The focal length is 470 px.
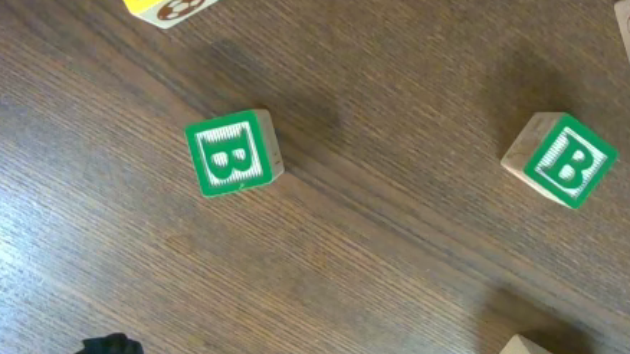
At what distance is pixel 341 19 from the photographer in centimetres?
21.2

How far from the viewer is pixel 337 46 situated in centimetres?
21.3

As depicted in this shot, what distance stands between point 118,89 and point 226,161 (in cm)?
6.9

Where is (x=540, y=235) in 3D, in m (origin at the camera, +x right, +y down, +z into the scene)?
(0.110, 0.028, 0.216)

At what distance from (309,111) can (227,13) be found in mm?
56

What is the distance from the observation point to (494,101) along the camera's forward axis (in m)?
0.21

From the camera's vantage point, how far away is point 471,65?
0.21 meters

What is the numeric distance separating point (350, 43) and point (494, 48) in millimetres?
66

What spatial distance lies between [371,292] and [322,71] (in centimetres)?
10.9

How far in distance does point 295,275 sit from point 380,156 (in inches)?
2.81

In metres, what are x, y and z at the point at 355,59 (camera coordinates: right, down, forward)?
(0.019, -0.053, 0.213)

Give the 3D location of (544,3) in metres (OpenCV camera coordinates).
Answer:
(0.104, -0.079, 0.202)

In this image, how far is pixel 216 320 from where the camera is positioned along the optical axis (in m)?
0.24

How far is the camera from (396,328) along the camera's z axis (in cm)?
22.9

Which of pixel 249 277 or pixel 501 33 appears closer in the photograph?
pixel 501 33

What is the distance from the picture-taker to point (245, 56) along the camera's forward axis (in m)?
0.22

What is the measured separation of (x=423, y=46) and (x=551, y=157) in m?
0.07

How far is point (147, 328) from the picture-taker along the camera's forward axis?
24.1cm

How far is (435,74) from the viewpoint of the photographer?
0.692 ft

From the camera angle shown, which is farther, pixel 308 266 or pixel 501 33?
pixel 308 266
